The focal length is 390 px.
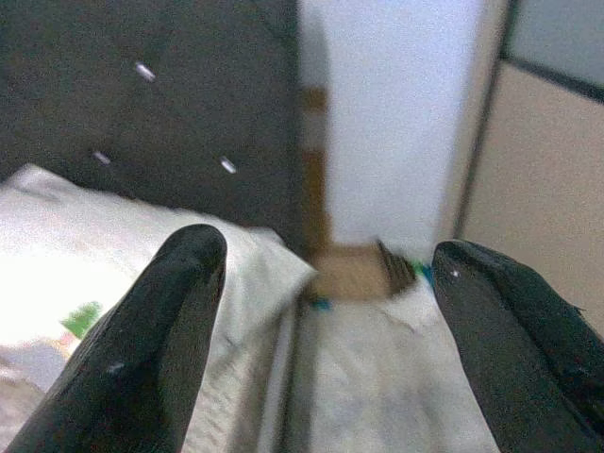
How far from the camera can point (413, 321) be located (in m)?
1.156

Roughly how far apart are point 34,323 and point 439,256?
565mm

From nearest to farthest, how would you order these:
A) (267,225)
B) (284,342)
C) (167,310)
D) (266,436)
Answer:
(167,310) < (266,436) < (284,342) < (267,225)

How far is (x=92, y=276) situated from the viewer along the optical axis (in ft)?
1.663

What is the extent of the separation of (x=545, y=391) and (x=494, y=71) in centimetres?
111.8

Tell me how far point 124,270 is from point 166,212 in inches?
5.90

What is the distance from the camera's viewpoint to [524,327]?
6.5cm

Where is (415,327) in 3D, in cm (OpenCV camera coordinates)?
(32.4, 29.5, 113.2)

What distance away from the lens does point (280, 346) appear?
62.8 centimetres

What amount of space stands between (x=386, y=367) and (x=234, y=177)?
0.635m

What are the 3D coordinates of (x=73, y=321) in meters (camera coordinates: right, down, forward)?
(-0.291, 0.116, 0.474)

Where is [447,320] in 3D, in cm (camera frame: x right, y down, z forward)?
(3.7, 2.4, 9.9)

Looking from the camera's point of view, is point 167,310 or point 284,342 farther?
point 284,342

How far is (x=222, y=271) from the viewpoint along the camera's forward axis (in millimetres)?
100

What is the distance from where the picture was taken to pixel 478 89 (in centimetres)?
104.6

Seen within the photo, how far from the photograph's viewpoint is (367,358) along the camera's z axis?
1042 mm

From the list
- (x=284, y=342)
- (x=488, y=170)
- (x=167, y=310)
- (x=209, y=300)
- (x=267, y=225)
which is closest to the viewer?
(x=167, y=310)

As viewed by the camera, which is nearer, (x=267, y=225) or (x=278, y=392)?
(x=278, y=392)

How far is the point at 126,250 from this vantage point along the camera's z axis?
0.534 meters

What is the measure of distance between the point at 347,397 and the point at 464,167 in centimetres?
74.7

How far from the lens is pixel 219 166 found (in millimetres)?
791

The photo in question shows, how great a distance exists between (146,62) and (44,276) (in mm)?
414

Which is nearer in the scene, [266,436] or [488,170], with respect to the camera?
[266,436]
